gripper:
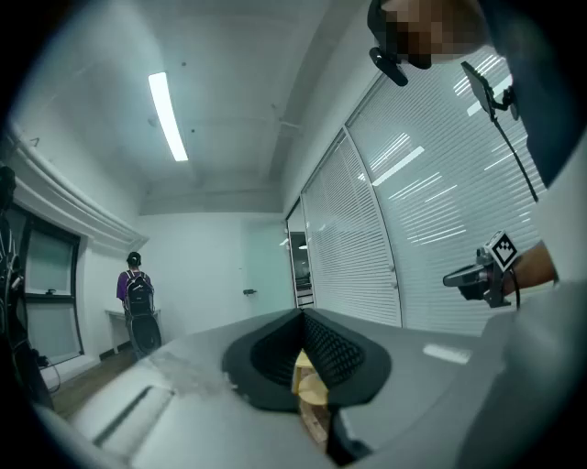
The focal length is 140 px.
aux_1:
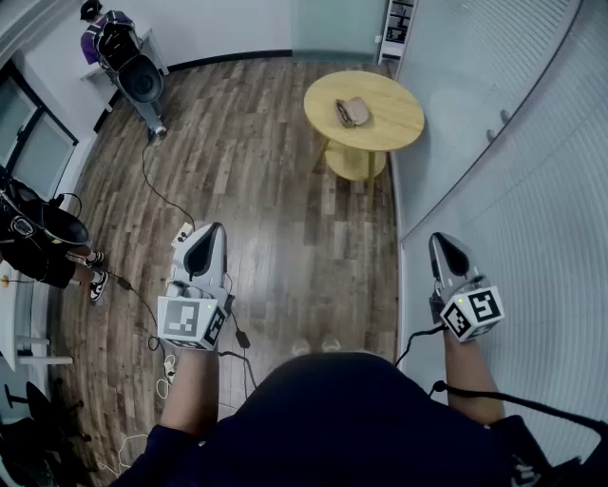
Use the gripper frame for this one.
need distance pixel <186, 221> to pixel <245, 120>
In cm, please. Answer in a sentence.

Pixel <186, 221> and pixel <245, 120> are 199 centimetres apart.

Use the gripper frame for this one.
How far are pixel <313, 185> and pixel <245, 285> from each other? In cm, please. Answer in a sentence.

The direct distance between pixel <313, 185> and pixel <245, 285> works out to 189 centimetres.

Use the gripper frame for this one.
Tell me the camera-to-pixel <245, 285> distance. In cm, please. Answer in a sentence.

The depth of pixel <245, 285> is 219 centimetres.

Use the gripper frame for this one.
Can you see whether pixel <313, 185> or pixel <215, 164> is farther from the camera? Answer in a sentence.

Of pixel <313, 185> and pixel <215, 164>, the more remote from the camera is pixel <215, 164>.

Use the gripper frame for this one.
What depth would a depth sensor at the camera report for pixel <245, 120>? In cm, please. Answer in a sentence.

The range from the camera to pixel <245, 120> is 163 centimetres.

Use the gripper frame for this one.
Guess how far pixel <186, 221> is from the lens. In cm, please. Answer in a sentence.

Looking through the camera, pixel <186, 221> is about 216 centimetres away.

